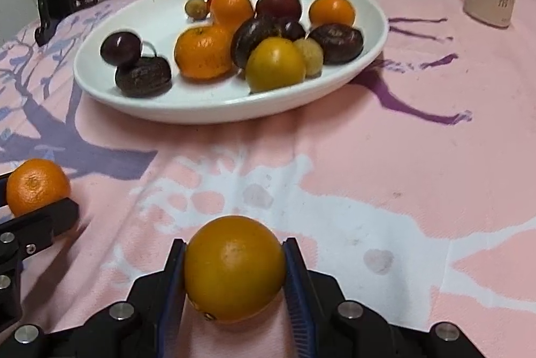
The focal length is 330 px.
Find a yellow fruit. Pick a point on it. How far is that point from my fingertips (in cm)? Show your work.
Where the fingertips would meet: at (240, 256), depth ≈ 12.9 cm
Yellow fruit: at (275, 62), depth ≈ 17.9 cm
Forward = object depth - fingertip depth = 17.9 - 12.9 = 5.0 cm
Right of the fingertips ≈ 2.0 cm
Down from the fingertips ≈ -9.4 cm
Straight-line distance = √(forward² + right² + down²) = √(5.0² + 2.0² + (-9.4)²) = 10.8 cm
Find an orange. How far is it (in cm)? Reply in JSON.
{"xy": [38, 184], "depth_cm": 14.9}
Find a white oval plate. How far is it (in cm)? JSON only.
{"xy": [157, 16], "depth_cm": 31.5}
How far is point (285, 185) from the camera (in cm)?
16.8
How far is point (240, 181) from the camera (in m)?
0.174
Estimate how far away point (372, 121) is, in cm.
18.9
